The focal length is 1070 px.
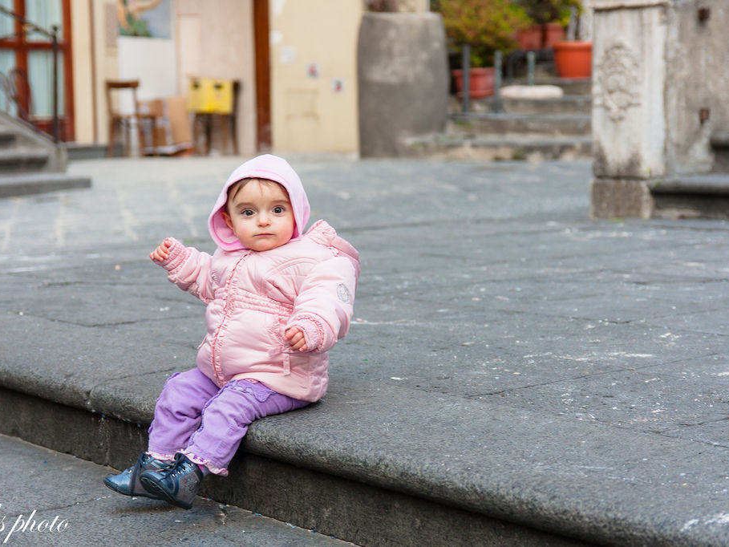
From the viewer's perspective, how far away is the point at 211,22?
1629cm

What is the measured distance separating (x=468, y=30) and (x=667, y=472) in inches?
465

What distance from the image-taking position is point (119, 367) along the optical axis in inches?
110

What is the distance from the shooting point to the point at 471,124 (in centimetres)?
1240

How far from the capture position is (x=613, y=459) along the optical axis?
1931 mm

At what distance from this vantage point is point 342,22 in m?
13.9

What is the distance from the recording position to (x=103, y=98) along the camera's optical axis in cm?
1453

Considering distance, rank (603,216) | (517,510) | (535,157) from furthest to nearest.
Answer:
(535,157) → (603,216) → (517,510)

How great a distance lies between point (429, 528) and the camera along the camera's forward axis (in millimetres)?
2004

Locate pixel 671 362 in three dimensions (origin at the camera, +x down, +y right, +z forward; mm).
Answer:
(234, 803, 2783)

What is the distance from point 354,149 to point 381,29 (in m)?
2.24

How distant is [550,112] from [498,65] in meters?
0.83

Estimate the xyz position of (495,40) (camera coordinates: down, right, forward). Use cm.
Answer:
(-289, 162, 1324)

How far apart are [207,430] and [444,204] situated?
559cm

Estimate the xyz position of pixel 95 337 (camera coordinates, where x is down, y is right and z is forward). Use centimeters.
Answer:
(19, -79, 315)

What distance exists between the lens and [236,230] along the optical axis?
2466mm

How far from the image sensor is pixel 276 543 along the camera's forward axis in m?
2.14

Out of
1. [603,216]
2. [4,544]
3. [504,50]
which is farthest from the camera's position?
[504,50]

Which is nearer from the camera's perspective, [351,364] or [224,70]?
[351,364]

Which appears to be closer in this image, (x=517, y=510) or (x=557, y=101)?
(x=517, y=510)

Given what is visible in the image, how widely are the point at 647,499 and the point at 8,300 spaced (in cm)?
284

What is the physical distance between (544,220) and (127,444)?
4523mm
